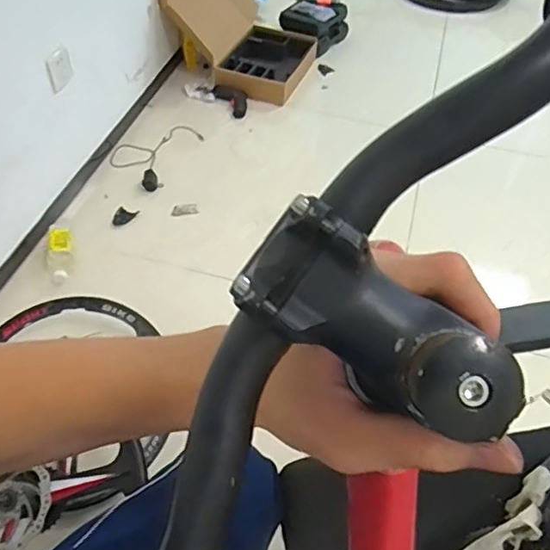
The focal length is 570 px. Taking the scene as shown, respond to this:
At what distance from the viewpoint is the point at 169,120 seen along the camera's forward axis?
1.889m

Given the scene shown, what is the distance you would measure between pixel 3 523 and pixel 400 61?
196.9 cm

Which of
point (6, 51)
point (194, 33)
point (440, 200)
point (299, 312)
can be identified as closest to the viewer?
point (299, 312)

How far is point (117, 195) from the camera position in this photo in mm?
1595

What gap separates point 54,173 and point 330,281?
1.657 meters

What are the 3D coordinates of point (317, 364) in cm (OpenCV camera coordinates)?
(1.6, 3.4, 22.0)

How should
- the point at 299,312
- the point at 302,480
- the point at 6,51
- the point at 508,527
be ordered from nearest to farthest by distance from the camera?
the point at 299,312
the point at 508,527
the point at 302,480
the point at 6,51

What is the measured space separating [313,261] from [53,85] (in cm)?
145.6

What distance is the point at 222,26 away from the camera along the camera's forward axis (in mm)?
2066

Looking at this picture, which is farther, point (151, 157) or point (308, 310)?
point (151, 157)

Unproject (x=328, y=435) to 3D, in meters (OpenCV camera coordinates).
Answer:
(0.020, 0.061, 0.219)

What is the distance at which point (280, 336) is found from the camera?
0.620 ft

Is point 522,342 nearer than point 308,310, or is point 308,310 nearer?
point 308,310

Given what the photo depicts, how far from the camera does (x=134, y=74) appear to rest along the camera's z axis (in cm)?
185.6

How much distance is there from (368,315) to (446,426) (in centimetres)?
4.3

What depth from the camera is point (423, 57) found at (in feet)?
7.260

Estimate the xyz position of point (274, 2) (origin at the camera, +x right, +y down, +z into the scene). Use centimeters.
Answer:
(-0.3, -116.3, 243.5)

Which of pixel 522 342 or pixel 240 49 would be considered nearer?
pixel 522 342

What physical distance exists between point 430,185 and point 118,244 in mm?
1319

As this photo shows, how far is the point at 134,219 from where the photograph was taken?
155.1 centimetres

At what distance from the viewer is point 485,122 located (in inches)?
7.38

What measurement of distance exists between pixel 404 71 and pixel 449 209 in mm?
569

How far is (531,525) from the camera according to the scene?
0.530 metres
